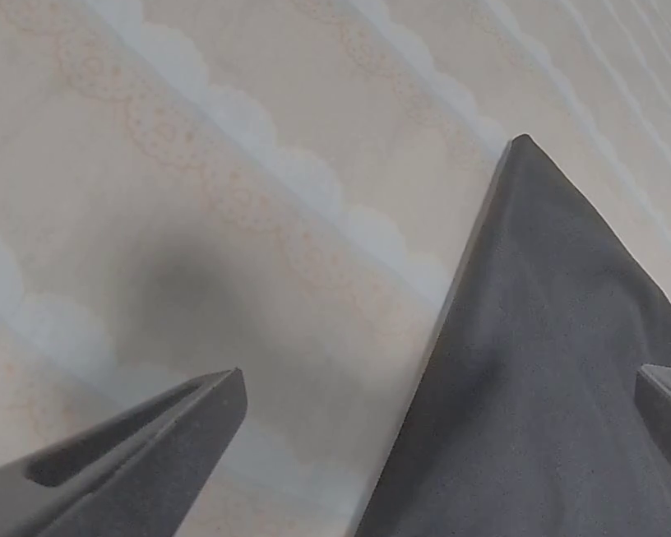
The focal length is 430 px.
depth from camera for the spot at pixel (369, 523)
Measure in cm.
I'd say 13.0cm.
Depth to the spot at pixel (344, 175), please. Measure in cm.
It's about 14.4cm away.
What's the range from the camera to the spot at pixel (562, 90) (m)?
Roughly 0.211m.
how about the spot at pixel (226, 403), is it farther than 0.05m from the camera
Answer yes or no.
Yes.
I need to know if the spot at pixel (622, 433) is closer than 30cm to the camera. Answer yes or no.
Yes.
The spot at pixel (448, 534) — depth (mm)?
Close to 134mm.
